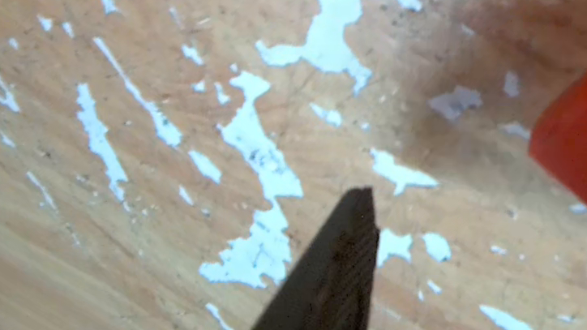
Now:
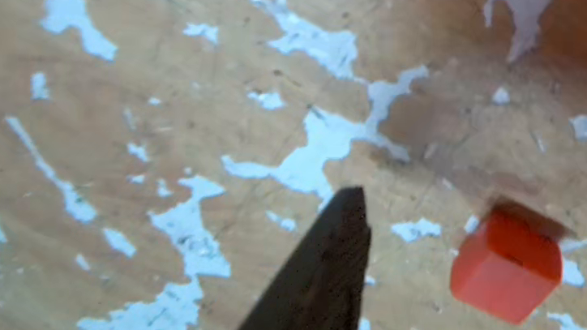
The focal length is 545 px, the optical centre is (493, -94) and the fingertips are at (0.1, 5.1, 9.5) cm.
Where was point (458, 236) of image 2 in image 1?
[503, 105]
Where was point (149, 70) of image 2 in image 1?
out of view
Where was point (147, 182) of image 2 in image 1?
[208, 89]
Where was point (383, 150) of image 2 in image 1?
out of view
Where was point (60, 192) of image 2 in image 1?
[149, 115]
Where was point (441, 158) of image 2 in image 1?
out of view
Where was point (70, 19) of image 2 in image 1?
out of view
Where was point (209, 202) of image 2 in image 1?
[261, 103]
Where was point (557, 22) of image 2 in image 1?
out of view
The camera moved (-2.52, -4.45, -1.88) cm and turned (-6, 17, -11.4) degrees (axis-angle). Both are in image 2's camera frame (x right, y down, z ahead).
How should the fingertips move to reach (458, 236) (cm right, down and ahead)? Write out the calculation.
In image 1: (503, 105)
Lens distortion: small
Without the rotation = (503, 105) rotated by (6, -17, 11.4) degrees = (305, 32)
Parallax in y = 32 - 236 = -204 px
Pixels from centre = 32 - (-94) = 126 px
Depth = (focal length * move down - pixels from centre * move ahead) / parallax = (545 * (-4.45) - 126 * (-1.88)) / (-204) = (-2425.25 - (-236.88)) / (-204) = -2188.37 / (-204) = 10.7 cm
Right of the camera: about -0.7 cm
Down from the camera: about 6.0 cm
Offset = (right, down, depth) - fingertips = (-0.7, 6.0, 10.7) - (0.1, 5.1, 9.5) = (-0.8, 0.9, 1.2) cm
Would closing now pinch that exact spot? maybe
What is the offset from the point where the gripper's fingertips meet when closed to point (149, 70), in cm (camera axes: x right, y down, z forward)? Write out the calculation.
In image 1: out of view, so can't triangulate
Depth by eye: about 10.1 cm
Right of the camera: about -6.4 cm
Down from the camera: about 2.8 cm
Offset = (right, down, depth) - fingertips = (-6.4, 2.8, 10.1) - (0.1, 5.1, 9.5) = (-6.5, -2.3, 0.6) cm
Would closing now pinch that exact spot? no
